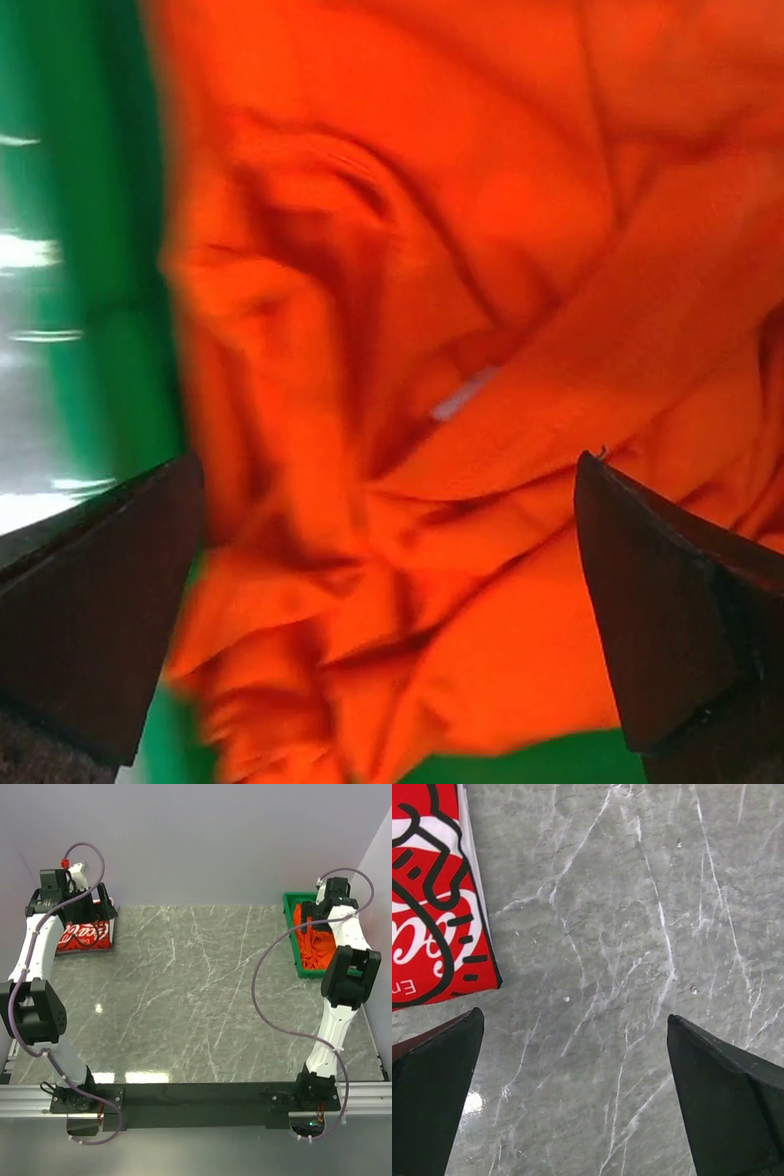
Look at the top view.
Where does the rigid green plastic tray near <62, 319> sit laterally compared with the fingertips?
=> 0.077 meters left
remaining gripper advance to the rigid green plastic tray near <62, 319>?
=> approx. 0.030 meters
Should the TCP slide left or right to align with the crumpled bright orange cloth t-shirt near <496, 327>?
=> right
Tell me how far into the scene the crumpled bright orange cloth t-shirt near <496, 327> sits, measured from the camera.
=> approx. 0.204 meters
